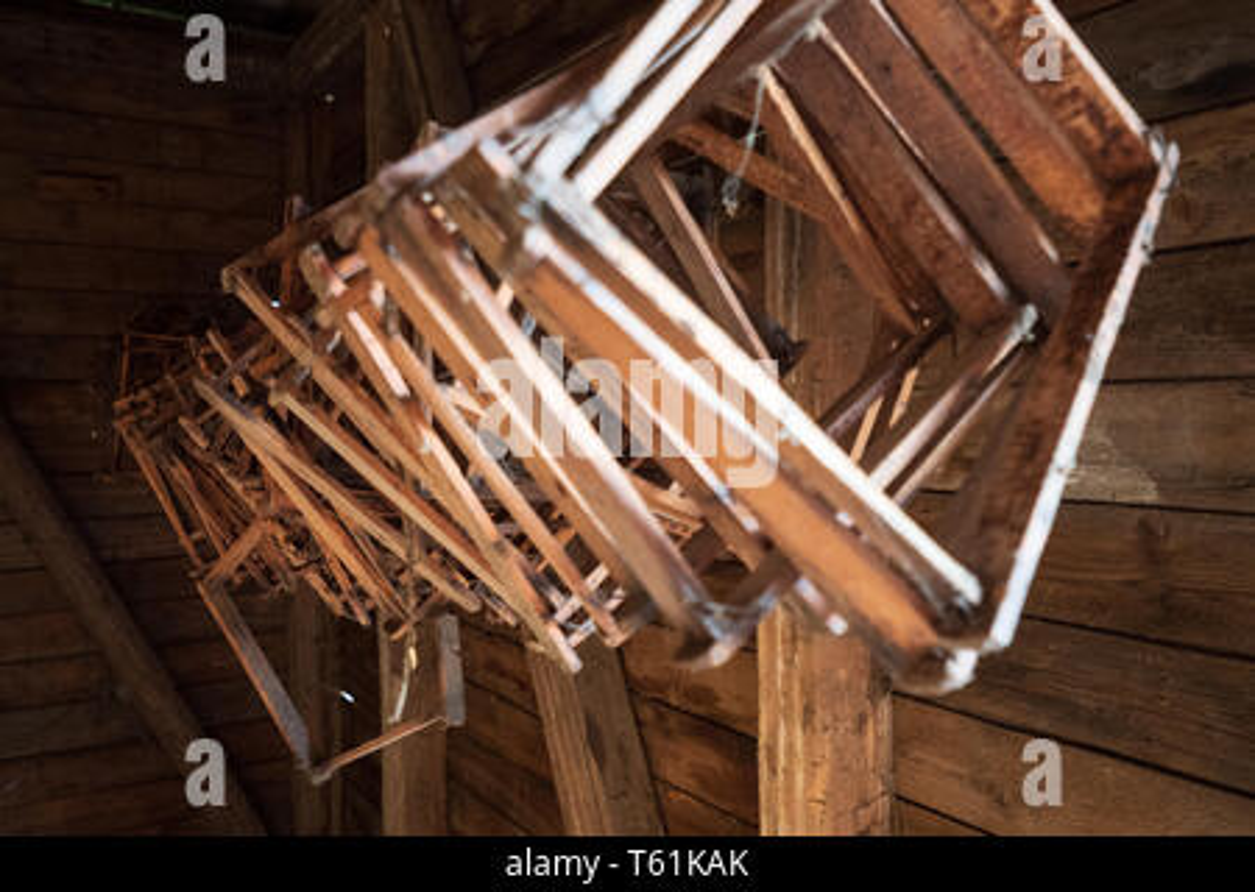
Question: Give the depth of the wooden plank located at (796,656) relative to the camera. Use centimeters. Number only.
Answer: 149.1

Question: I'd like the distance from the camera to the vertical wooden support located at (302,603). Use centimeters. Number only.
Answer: 269.4

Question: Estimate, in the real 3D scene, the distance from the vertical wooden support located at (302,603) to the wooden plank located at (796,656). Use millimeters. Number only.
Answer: 1477

